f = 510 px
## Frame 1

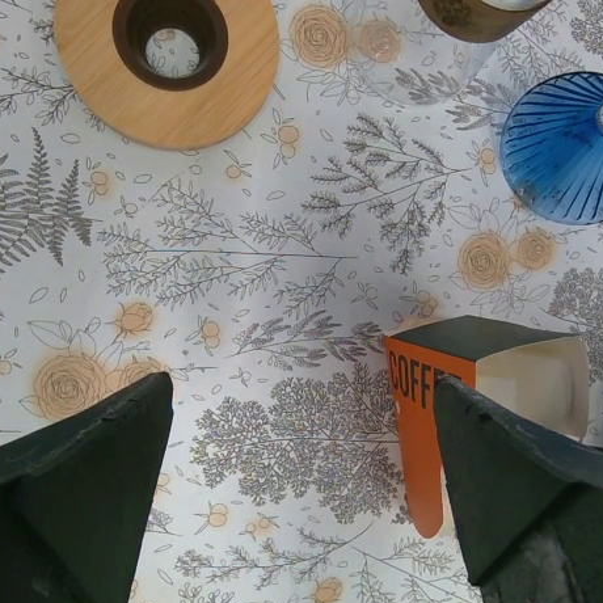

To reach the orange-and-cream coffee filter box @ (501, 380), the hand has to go right.
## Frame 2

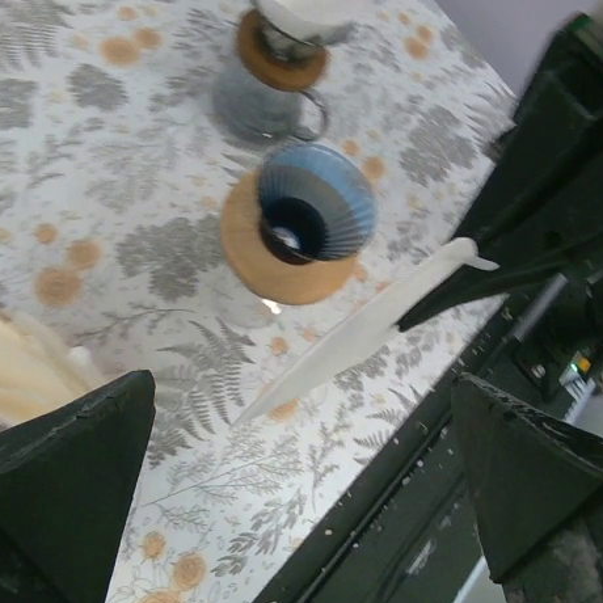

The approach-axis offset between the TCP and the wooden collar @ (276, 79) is 16.9 inches.
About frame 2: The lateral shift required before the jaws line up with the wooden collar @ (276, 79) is 1.2 inches to the left.
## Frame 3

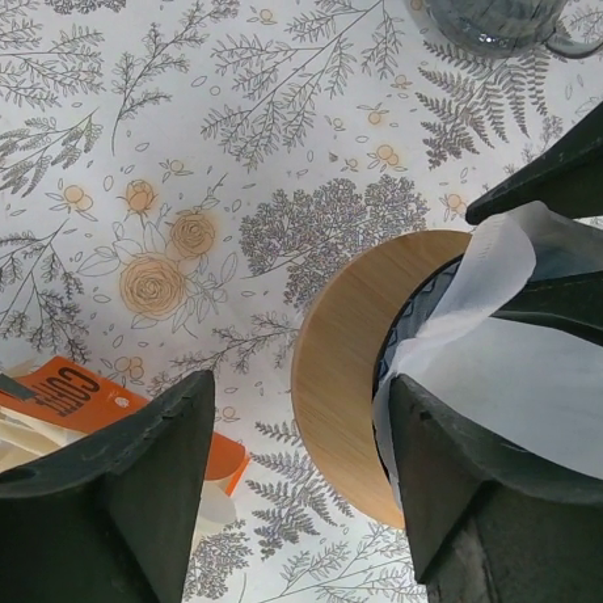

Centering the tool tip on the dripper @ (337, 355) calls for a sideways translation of 0.5 inches to the right.
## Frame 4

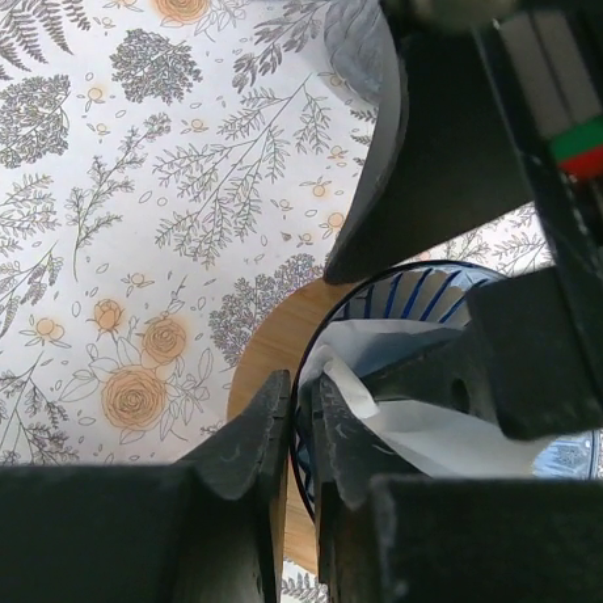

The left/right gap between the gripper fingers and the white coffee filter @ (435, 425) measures 1.5 inches to the right.
